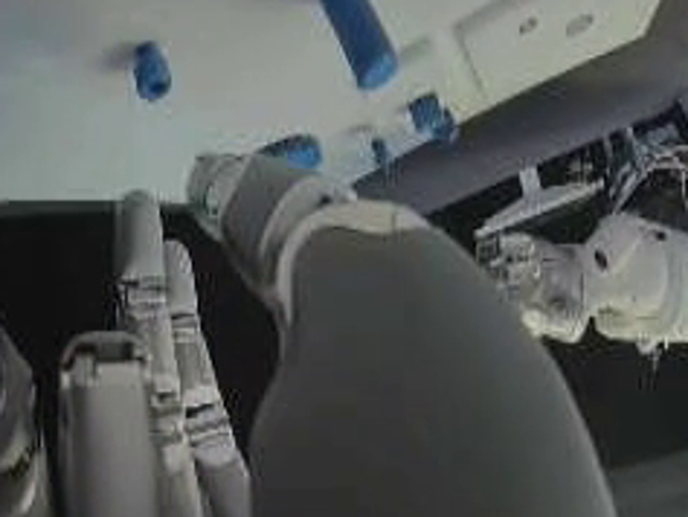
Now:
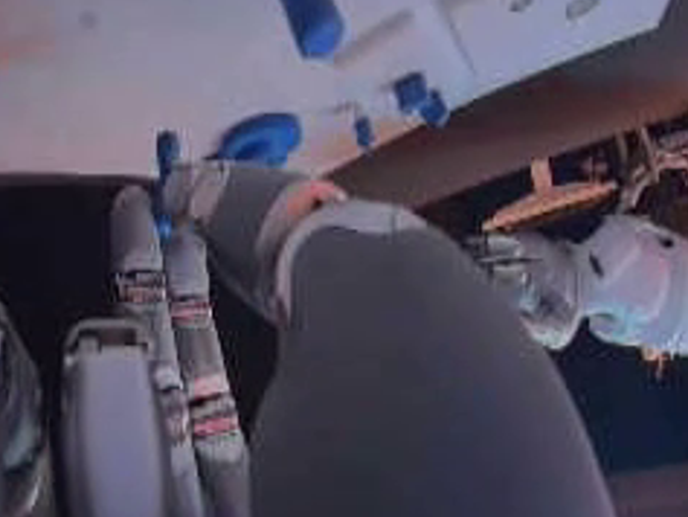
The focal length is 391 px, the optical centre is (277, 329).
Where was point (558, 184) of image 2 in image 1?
[548, 187]
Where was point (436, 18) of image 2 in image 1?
[452, 43]
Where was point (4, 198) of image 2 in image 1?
[30, 229]
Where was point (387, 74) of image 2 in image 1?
[406, 96]
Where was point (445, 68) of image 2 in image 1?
[456, 87]
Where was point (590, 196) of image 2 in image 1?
[579, 195]
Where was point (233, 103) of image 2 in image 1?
[265, 128]
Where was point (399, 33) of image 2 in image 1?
[418, 58]
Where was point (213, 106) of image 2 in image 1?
[243, 132]
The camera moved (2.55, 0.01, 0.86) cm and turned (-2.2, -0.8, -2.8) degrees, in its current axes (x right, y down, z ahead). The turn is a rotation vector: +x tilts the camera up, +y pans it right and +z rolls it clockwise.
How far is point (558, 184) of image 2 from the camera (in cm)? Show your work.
Same point in image 1: (548, 187)
Lens distortion: too large to triangulate
Depth by eye ≈ 135.4 cm
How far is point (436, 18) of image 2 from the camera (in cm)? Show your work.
Same point in image 1: (452, 43)
Lens distortion: too large to triangulate
Depth by eye ≈ 17.9 cm
